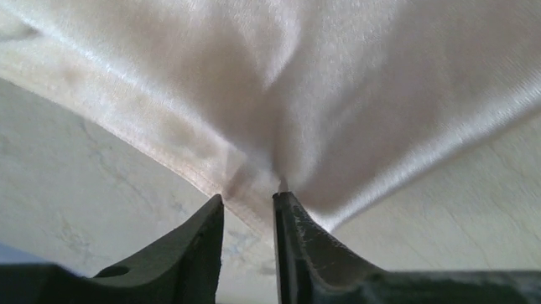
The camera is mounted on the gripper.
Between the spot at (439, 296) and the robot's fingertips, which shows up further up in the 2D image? the robot's fingertips
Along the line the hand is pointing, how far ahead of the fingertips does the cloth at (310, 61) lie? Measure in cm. 0.5
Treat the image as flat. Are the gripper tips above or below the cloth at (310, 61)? below
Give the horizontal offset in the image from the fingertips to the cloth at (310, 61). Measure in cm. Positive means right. +1.9
